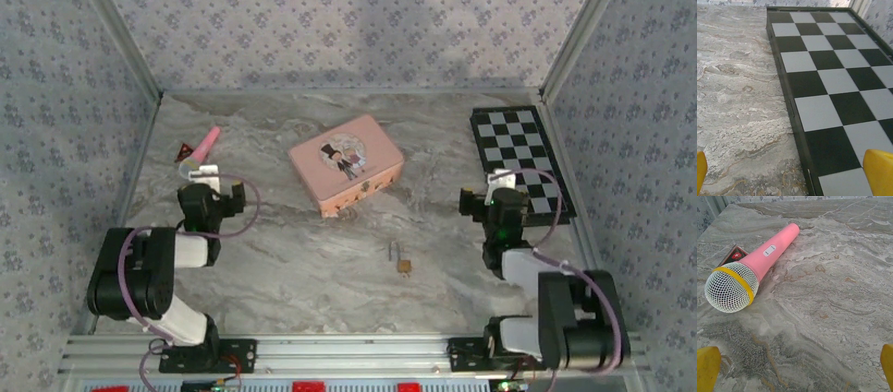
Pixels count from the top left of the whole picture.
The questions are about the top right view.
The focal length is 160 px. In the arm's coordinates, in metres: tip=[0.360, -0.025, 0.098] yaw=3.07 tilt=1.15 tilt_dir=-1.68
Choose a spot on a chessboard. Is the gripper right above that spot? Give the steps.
Chessboard: pixel (836, 81)
Where the gripper would land: (778, 188)
Gap right in the image ≈ 0.067 m
Gap up in the image ≈ 0.106 m
Image right, in the arm's axes = (cos(yaw), sin(yaw)) = (cos(3.07), sin(3.07)) = (-0.997, 0.072)
Image up, in the arm's axes = (-sin(yaw), cos(yaw)) = (-0.072, -0.997)
Move = gap right × image right + gap up × image up = 0.067 × (-0.997, 0.072) + 0.106 × (-0.072, -0.997) = (-0.074, -0.101) m
New position = tip + move = (0.360, -0.025) + (-0.074, -0.101) = (0.286, -0.126) m
Distance to move = √((-0.074)² + (-0.101)²) = 0.125 m
Lined up (within 0.02 m)? 0.125 ≥ 0.02, so no
